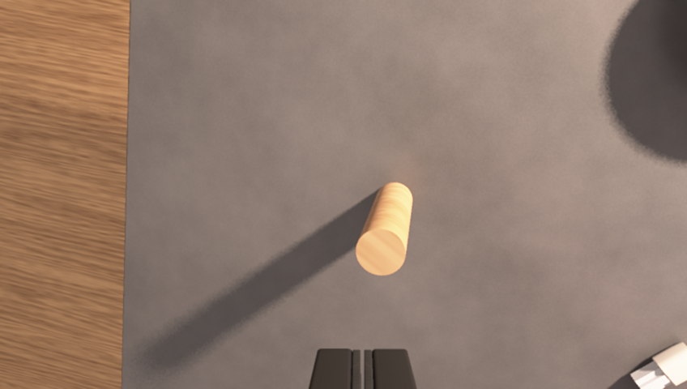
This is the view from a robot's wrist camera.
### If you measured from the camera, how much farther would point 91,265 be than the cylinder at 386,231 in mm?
1199 mm.

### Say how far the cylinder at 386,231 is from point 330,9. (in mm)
128 mm.

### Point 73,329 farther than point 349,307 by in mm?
1175 mm.

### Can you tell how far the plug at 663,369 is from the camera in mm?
255 mm.

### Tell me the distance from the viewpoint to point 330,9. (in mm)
247 mm.

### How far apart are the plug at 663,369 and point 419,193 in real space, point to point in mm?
163 mm.

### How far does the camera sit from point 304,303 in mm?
297 mm.

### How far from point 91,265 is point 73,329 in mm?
245 mm.

